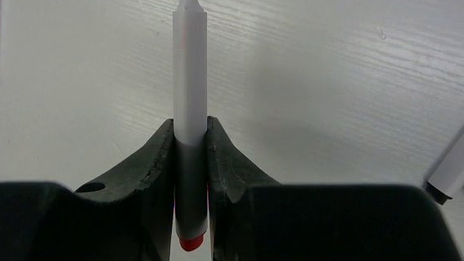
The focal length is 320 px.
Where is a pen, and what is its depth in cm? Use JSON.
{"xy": [190, 18], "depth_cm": 11.4}
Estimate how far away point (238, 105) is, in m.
0.205
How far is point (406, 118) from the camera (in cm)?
17.6
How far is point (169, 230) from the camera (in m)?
0.105
